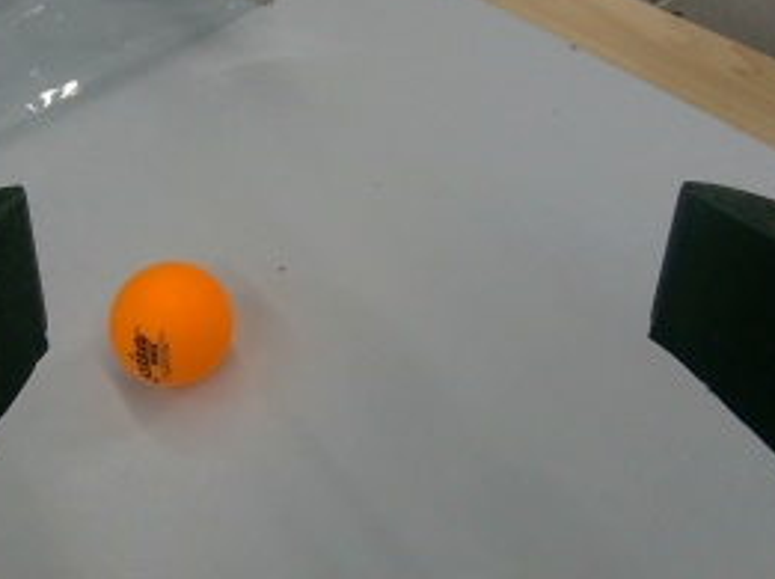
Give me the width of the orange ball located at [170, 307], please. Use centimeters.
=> Approx. 3.8 cm
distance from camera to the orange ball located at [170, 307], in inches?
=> Approx. 7.7 in
